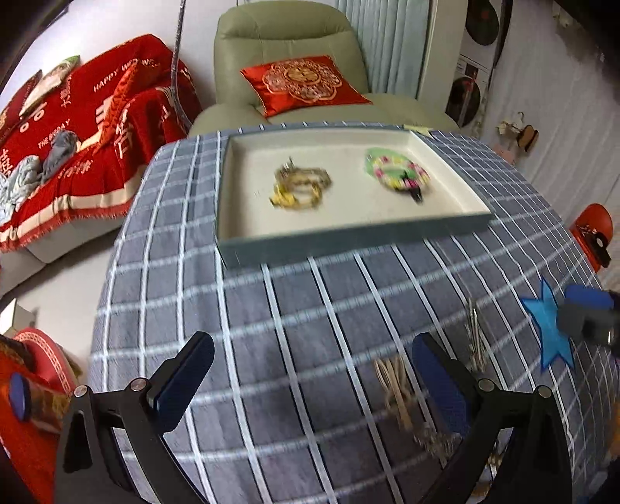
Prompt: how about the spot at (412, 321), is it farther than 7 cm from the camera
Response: Yes

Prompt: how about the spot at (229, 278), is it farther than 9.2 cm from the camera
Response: Yes

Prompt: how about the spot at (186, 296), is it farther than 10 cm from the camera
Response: Yes

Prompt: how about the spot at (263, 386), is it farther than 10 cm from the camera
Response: Yes

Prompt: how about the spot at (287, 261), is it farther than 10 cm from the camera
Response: Yes

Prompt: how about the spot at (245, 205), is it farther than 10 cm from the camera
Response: Yes

